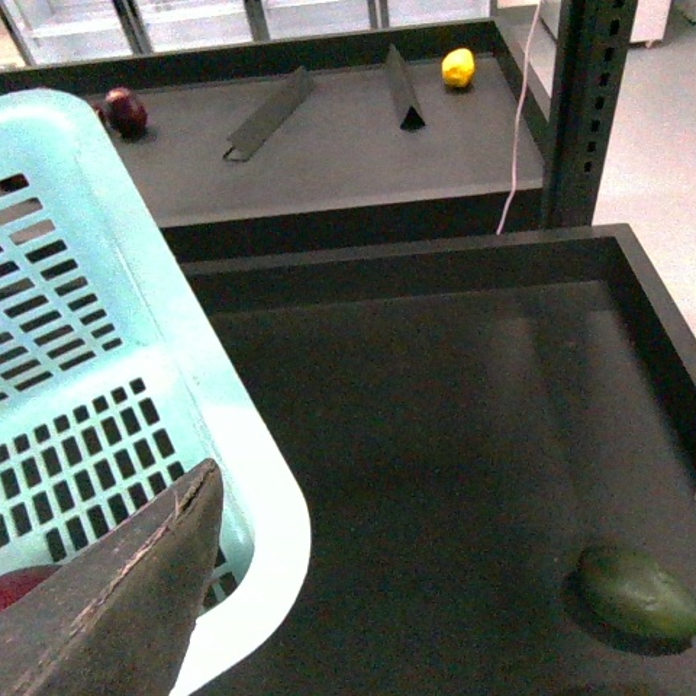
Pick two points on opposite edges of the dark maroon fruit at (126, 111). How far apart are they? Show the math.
True size ≈ 7.2 cm
Opposite edges: (113, 126), (138, 100)
Apparent size = √((138 - 113)² + (126 - 100)²) = 36 px
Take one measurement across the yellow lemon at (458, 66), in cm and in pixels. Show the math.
True size ≈ 8.1 cm
Opposite edges: (458, 48), (458, 87)
Apparent size = 87 - 48 = 39 px
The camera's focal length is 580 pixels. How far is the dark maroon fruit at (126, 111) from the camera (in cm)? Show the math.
Depth = focal length × true size / apparent size = 580 × 7.2 / 36 = 116.0 cm
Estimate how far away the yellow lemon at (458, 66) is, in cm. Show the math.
Depth = focal length × true size / apparent size = 580 × 8.1 / 39 = 120.5 cm
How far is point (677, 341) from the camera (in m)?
0.587
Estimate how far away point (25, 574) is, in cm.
29.7
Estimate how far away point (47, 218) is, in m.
0.314
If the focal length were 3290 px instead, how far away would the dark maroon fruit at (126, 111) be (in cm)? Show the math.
Depth = focal length × true size / apparent size = 3290 × 7.2 / 36 = 658.0 cm
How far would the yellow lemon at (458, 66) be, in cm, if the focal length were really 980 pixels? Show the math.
Depth = focal length × true size / apparent size = 980 × 8.1 / 39 = 203.5 cm
